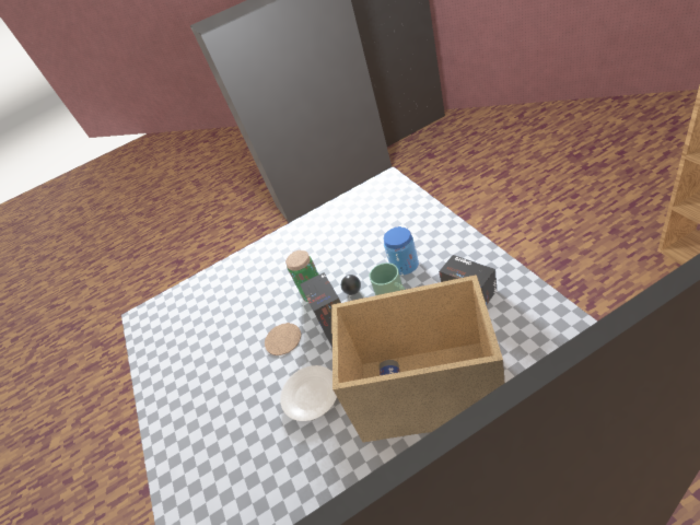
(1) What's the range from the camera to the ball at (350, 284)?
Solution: It's 1.25 m away.
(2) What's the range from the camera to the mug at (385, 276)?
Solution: It's 1.26 m away.
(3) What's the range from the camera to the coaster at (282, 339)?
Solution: It's 1.24 m away.
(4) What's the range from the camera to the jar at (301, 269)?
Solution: It's 1.22 m away.
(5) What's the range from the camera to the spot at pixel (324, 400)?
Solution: It's 1.08 m away.
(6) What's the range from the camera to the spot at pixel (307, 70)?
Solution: It's 2.62 m away.
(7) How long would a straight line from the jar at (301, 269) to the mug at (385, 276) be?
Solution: 0.23 m or so.
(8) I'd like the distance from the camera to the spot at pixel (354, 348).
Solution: The depth is 1.07 m.
